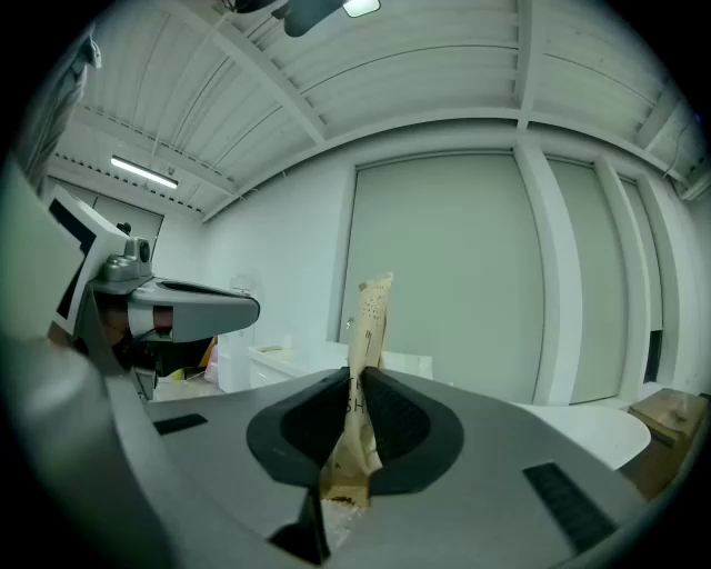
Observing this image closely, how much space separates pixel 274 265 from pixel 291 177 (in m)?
1.185

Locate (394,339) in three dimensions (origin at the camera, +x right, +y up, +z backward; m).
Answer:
(0.274, -0.417, -1.191)

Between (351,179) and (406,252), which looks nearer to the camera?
(406,252)

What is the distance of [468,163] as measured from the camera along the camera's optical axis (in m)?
1.192

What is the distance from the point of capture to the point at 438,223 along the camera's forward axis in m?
1.223

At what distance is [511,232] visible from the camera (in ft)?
3.226

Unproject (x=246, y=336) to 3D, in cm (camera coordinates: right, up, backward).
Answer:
(-108.2, -51.3, -141.1)

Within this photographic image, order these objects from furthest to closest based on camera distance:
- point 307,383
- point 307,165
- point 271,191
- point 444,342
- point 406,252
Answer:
point 271,191 > point 307,165 > point 406,252 > point 444,342 > point 307,383

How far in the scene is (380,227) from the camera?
4.633ft

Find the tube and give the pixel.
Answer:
(370, 323)

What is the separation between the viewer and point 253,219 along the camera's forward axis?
2.022 metres

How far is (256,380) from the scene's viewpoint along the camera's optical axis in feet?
2.748

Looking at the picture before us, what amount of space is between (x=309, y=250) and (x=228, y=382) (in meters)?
1.583

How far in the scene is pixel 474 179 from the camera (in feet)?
3.776

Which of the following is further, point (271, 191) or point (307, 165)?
point (271, 191)

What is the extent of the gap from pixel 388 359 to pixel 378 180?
1597 millimetres

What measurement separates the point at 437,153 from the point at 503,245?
107.1cm

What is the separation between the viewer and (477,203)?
1.122 metres
